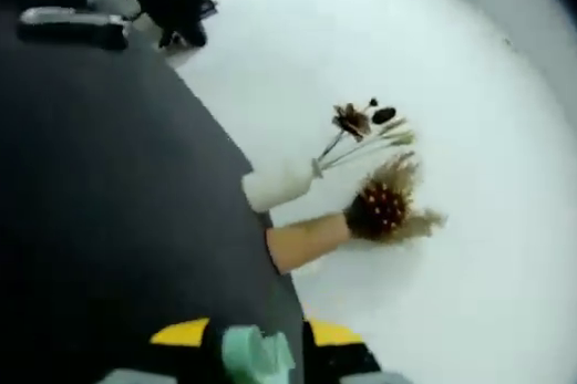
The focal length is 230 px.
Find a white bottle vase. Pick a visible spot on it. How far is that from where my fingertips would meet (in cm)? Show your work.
Where the fingertips would meet: pixel (253, 302), depth ~ 12.4 cm
White bottle vase: pixel (270, 187), depth ~ 40.1 cm
Ahead = object depth - fingertip depth = 40.1 - 12.4 = 27.7 cm
Right of the fingertips ~ 2.4 cm
Down from the fingertips ~ -9.4 cm
Total distance = sqrt(ahead**2 + right**2 + down**2) = sqrt(27.7**2 + 2.4**2 + (-9.4)**2) = 29.3 cm
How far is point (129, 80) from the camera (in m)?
0.15
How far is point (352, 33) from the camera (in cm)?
61.3
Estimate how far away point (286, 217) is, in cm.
56.1
